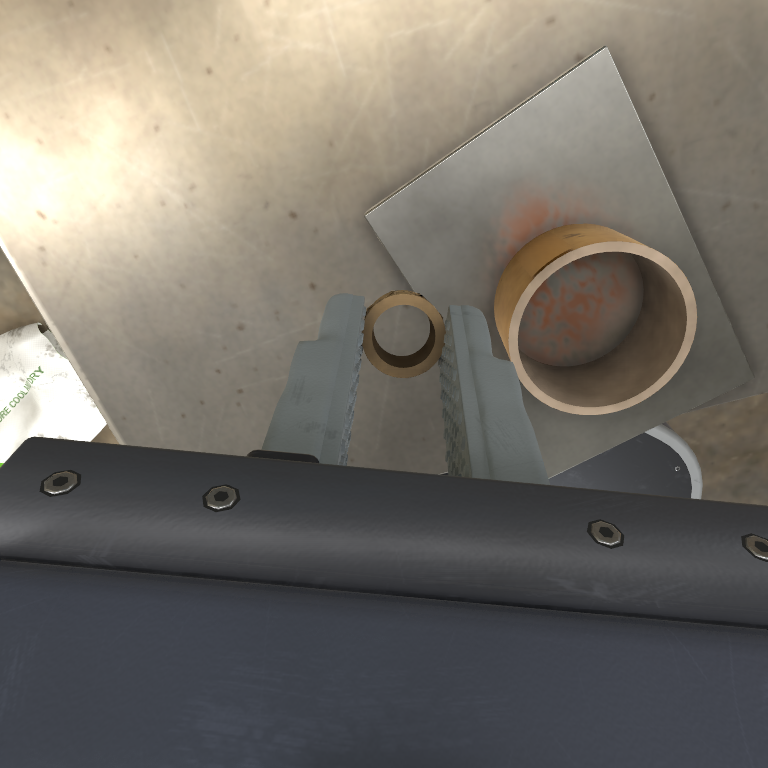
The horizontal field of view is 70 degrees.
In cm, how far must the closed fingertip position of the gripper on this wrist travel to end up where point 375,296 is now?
9.9

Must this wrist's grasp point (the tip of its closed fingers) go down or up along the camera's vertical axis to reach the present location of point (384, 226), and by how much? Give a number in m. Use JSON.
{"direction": "up", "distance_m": 0.051}

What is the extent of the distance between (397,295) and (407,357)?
0.086 ft

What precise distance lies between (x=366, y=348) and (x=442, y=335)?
2.2 centimetres

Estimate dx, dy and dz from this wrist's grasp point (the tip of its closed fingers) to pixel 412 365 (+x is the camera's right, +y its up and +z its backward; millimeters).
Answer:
(3, -11, 4)

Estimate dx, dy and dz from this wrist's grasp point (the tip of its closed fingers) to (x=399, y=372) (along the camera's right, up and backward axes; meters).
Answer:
(-0.001, -0.013, 0.005)

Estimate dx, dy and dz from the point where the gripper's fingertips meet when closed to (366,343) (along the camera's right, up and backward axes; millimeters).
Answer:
(-11, -5, 7)

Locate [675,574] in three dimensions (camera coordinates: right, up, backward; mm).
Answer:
(36, -23, -68)

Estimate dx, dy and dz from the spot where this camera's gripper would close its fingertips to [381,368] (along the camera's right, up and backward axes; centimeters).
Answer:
(-0.6, -1.2, 0.5)

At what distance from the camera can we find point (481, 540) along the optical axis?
6.9cm

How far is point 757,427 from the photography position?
3.244ft

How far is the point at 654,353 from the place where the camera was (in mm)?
222

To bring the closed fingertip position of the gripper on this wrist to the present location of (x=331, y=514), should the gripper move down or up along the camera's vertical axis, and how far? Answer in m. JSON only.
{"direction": "down", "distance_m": 0.033}

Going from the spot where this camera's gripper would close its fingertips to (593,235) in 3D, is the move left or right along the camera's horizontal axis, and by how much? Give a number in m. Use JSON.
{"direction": "right", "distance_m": 0.072}

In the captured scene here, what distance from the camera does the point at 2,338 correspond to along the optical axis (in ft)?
3.229

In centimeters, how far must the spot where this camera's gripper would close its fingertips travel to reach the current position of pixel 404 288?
9.7

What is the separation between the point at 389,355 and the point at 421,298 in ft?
0.085

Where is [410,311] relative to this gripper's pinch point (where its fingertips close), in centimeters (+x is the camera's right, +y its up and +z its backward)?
(0.7, 1.8, -9.7)

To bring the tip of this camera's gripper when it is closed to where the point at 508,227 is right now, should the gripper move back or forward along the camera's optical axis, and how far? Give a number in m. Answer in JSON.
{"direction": "forward", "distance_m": 0.067}

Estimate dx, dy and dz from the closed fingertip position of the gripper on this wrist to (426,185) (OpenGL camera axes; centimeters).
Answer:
(1.2, 6.5, -6.2)
